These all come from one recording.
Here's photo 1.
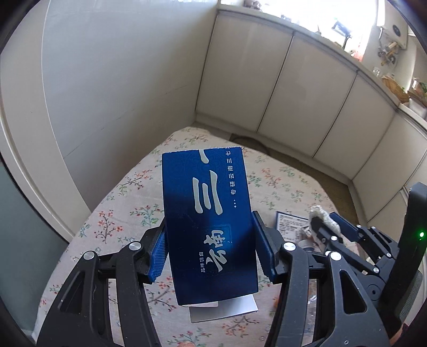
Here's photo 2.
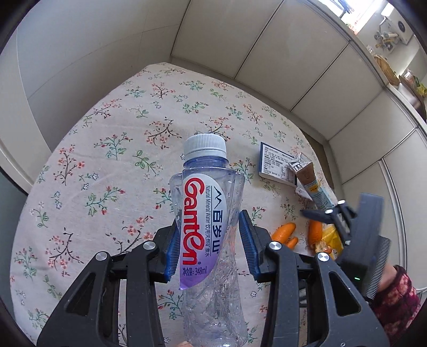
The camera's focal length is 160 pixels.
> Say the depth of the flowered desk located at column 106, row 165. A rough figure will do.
18 centimeters
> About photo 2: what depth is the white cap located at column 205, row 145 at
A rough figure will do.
11 centimeters
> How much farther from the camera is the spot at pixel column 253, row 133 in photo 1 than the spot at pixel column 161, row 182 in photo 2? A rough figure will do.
75 centimeters
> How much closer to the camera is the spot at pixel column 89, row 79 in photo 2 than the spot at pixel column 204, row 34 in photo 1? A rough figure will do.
29 centimeters
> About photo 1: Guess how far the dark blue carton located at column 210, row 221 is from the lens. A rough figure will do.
10 centimeters
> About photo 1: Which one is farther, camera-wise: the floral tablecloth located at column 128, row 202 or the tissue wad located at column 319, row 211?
the floral tablecloth
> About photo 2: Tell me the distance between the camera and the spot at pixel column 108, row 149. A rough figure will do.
19 centimeters
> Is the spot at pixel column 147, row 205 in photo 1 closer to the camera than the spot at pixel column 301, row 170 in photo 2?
no
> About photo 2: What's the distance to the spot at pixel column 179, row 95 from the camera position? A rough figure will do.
28 centimeters
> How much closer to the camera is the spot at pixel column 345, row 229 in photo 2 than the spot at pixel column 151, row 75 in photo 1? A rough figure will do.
25 centimeters
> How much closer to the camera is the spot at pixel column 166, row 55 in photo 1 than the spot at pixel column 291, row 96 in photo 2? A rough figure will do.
37 centimeters
